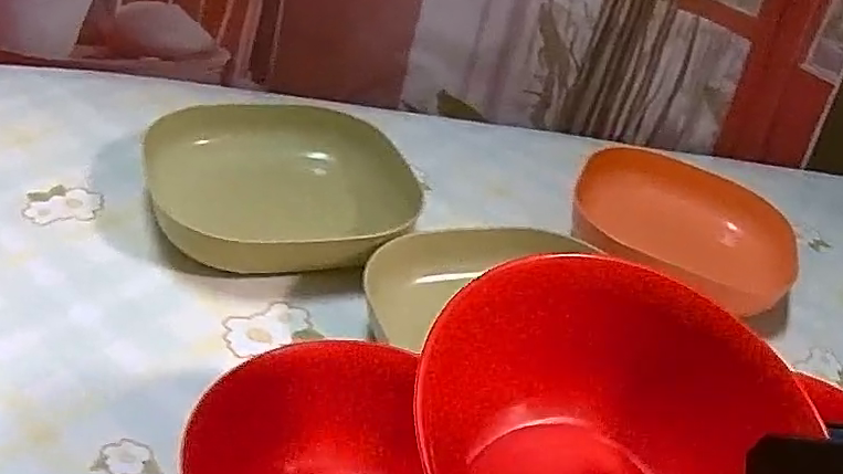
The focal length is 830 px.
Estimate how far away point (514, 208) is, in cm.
51.8
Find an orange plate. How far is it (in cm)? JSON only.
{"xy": [662, 213], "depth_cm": 54.0}
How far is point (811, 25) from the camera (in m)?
0.66
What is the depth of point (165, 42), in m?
0.60
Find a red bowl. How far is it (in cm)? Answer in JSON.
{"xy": [301, 442], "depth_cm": 29.1}
